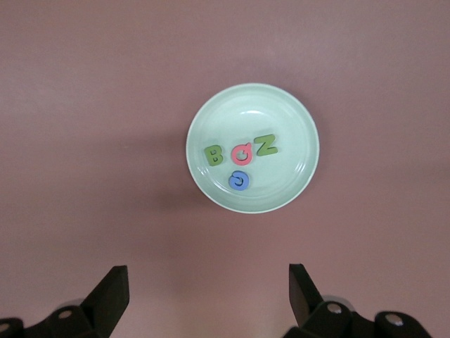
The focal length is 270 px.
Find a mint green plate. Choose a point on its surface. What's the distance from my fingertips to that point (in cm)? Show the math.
Where the fingertips would meet: pixel (208, 269), depth: about 16.4 cm
Mint green plate: pixel (252, 144), depth: about 42.2 cm
Ahead = object depth - fingertip depth = 42.2 - 16.4 = 25.8 cm
Right of the fingertips: about 5.0 cm
Down from the fingertips: about -10.0 cm
Distance = sqrt(ahead^2 + right^2 + down^2) = sqrt(25.8^2 + 5.0^2 + (-10.0)^2) = 28.1 cm
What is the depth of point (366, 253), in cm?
46.2
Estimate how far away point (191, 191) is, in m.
0.455
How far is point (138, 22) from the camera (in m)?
0.391
